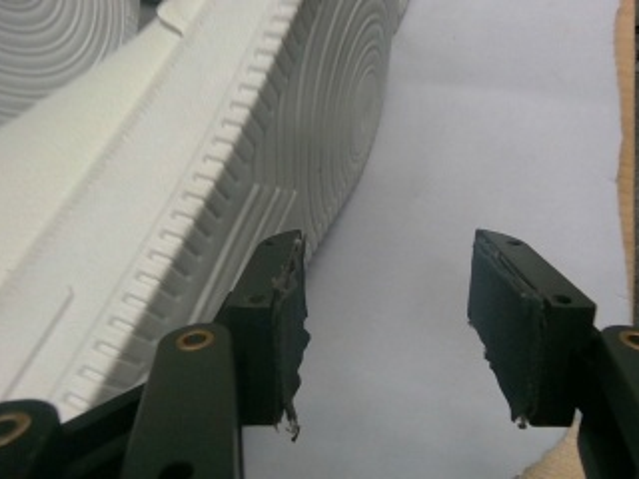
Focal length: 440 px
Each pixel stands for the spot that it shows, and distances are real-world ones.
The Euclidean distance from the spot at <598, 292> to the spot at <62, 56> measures 28 centimeters.
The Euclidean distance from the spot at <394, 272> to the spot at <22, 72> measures 20 centimeters.
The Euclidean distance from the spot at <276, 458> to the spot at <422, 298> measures 8 centimeters.
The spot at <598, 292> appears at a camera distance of 17 centimeters.
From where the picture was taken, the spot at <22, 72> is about 22 centimeters away.
